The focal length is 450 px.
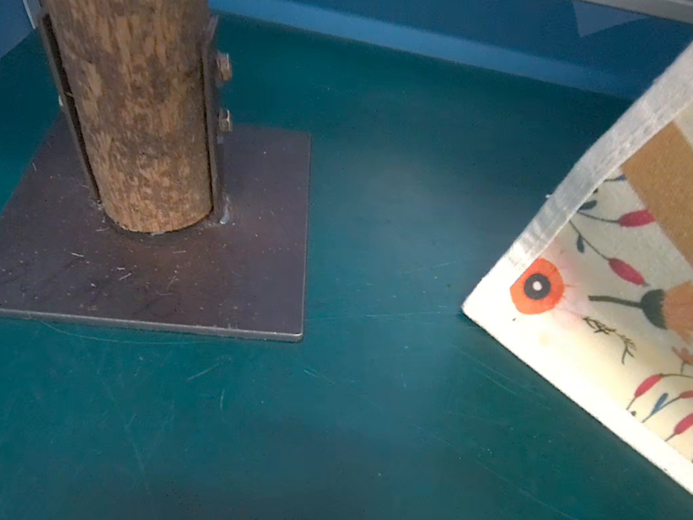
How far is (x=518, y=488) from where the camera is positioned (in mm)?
172

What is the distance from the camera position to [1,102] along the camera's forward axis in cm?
26.5

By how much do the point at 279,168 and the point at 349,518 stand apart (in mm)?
178

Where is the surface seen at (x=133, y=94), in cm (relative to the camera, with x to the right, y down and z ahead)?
(-8.1, -5.8, 17.3)

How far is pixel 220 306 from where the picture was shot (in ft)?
0.645

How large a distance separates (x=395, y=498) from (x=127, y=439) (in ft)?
0.331

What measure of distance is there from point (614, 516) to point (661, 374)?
5.6cm

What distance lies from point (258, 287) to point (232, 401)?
53 millimetres

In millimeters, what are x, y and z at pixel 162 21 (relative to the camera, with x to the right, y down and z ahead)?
(-65, -77, 164)

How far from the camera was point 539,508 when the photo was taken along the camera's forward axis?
0.169m

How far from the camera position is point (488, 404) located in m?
0.194

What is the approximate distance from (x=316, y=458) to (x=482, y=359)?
8.9 cm

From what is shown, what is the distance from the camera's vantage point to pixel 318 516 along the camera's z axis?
0.151m

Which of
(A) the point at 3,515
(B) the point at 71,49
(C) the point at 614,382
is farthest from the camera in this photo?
(C) the point at 614,382

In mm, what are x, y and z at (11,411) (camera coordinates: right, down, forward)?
(-125, 53, 155)

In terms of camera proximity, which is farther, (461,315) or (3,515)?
(461,315)

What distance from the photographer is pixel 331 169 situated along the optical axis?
273mm

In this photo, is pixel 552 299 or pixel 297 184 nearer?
pixel 552 299

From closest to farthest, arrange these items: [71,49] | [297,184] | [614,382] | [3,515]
[3,515]
[71,49]
[614,382]
[297,184]

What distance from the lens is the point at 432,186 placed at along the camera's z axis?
27.9 centimetres

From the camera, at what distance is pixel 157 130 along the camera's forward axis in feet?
0.605

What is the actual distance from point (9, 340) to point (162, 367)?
2.46 inches

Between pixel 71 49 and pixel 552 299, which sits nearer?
pixel 71 49
